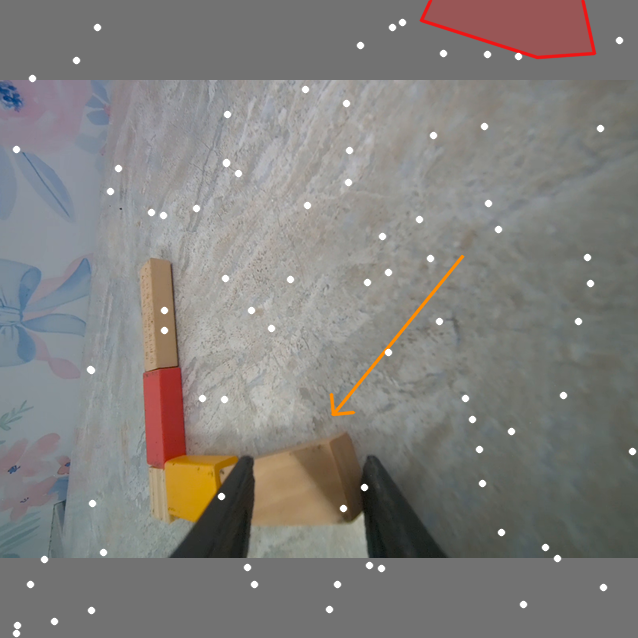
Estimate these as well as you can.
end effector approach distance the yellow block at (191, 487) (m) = 0.031
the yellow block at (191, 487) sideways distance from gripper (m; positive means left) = 0.067
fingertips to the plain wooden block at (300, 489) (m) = 0.010
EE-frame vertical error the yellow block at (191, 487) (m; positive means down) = 0.056
